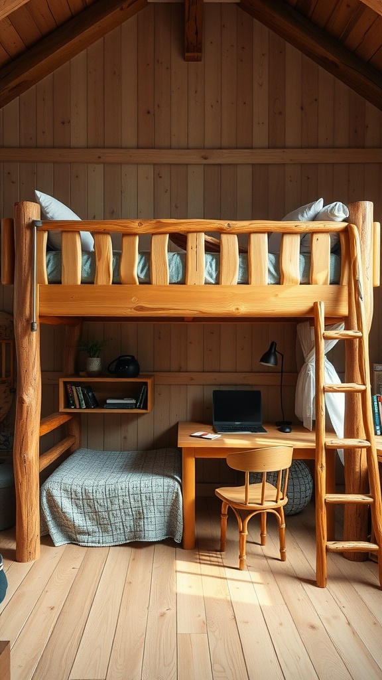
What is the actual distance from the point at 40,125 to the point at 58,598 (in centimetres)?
327

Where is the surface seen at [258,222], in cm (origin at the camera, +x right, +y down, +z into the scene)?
(35, -61, 275)

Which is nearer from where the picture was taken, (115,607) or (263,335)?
(115,607)

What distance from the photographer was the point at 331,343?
349 cm

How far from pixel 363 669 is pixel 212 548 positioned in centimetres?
124

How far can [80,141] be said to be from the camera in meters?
4.01

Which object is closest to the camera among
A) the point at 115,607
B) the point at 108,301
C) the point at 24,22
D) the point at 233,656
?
the point at 233,656

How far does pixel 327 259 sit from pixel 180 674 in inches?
78.8

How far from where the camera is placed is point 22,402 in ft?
9.39

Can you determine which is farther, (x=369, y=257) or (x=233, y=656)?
(x=369, y=257)

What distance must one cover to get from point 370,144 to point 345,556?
9.60 feet

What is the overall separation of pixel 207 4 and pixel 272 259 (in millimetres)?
2398

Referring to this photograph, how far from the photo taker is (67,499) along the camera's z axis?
3.00 m

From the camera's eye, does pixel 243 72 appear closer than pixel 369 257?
No

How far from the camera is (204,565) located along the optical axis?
9.14ft

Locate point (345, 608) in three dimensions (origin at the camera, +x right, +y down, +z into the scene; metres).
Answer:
(0.68, 1.18, 2.31)

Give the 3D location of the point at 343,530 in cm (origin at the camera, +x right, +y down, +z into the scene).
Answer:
(92, 115, 317)

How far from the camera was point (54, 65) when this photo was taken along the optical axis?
3.92 metres

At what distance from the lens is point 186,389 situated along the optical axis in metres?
3.99

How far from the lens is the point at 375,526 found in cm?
258

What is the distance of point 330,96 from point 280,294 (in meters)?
2.10

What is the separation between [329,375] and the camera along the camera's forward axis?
344 cm

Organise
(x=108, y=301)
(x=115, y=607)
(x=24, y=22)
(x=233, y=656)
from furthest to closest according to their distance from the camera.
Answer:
(x=24, y=22) > (x=108, y=301) > (x=115, y=607) > (x=233, y=656)
